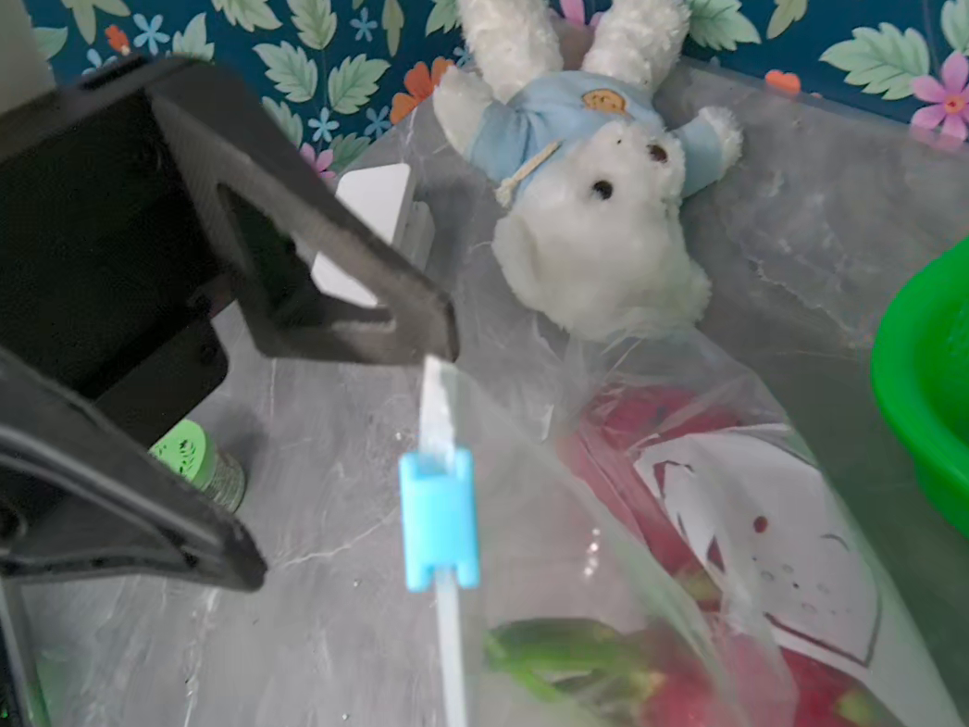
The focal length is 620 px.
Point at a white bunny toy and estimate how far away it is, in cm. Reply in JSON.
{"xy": [573, 144], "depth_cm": 39.5}
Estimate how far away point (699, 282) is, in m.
0.418
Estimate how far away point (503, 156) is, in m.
0.418
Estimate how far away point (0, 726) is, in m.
0.435
